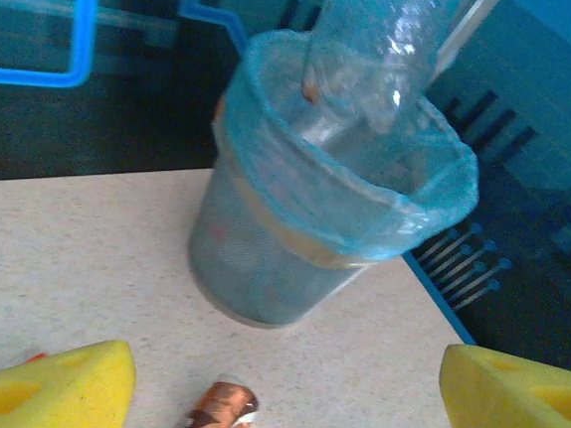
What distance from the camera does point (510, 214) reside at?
62.7 cm

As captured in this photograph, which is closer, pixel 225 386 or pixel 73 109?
pixel 225 386

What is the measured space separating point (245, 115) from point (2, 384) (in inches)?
11.97

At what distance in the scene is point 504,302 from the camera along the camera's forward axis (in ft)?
2.125

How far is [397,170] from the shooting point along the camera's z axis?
1.586 feet

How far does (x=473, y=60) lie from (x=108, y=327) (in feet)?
2.204

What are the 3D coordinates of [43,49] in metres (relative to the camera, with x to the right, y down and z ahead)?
(-0.244, -0.166, 0.386)

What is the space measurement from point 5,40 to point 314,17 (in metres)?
0.357

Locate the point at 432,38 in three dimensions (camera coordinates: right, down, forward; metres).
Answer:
(0.129, -0.155, 0.344)

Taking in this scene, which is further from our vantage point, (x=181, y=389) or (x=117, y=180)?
(x=117, y=180)

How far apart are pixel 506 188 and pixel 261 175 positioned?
0.474m

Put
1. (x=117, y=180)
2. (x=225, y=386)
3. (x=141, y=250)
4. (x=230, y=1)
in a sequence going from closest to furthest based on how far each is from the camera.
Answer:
(x=225, y=386), (x=230, y=1), (x=141, y=250), (x=117, y=180)

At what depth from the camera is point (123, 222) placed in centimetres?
51.7

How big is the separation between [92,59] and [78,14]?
5.0 centimetres

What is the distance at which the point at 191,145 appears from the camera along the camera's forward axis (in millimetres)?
596

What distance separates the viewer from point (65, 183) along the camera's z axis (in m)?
0.514

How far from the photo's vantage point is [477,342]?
2.268 ft

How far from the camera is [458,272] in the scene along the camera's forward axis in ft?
2.321

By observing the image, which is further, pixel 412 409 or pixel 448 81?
pixel 448 81

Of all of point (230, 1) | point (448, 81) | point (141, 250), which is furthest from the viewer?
point (448, 81)

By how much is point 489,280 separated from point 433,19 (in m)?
0.490

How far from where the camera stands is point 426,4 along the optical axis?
1.062 ft

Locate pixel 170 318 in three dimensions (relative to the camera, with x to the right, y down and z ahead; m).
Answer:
(-0.138, 0.126, 0.461)
